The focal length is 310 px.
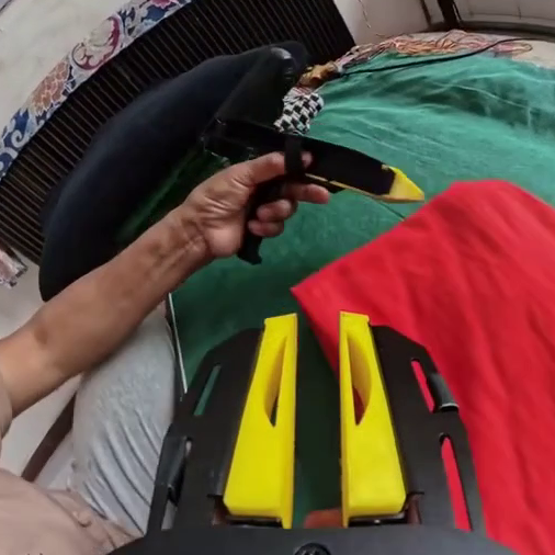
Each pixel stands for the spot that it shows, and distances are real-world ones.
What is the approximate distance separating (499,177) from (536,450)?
371 millimetres

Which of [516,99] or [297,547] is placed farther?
[516,99]

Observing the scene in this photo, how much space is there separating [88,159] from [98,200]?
157 millimetres

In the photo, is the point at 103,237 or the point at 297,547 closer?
the point at 297,547

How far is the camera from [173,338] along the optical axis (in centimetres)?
52.0

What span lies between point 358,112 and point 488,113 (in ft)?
1.048

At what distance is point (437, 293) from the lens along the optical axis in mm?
290

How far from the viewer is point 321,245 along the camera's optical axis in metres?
0.456

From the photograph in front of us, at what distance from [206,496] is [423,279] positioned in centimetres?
30.9

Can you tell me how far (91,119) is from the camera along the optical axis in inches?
36.90

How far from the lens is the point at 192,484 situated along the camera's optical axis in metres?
0.060

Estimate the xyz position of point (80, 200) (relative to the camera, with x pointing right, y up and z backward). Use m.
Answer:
(-0.421, 0.174, -0.592)

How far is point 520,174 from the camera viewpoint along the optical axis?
34.7cm

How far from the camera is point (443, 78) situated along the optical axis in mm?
576

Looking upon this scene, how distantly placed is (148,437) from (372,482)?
1.586ft

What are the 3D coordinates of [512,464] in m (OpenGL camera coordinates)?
(0.183, -0.143, -0.165)

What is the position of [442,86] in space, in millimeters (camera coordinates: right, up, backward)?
(348, 448, -568)

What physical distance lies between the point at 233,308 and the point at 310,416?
0.235 meters

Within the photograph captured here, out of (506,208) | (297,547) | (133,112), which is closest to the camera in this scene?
(297,547)

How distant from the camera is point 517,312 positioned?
9.14 inches

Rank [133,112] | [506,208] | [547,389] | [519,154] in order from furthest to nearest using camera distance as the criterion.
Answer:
[133,112]
[519,154]
[506,208]
[547,389]

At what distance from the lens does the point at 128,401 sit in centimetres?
43.8

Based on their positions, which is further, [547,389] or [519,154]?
[519,154]
